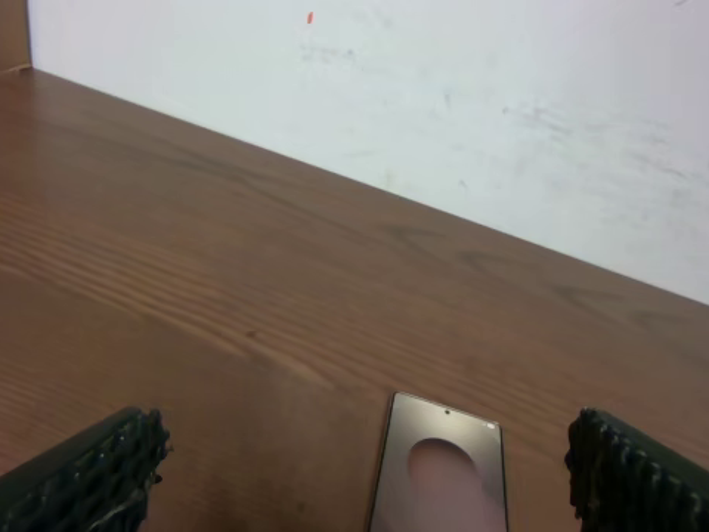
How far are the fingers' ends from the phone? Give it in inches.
8.3
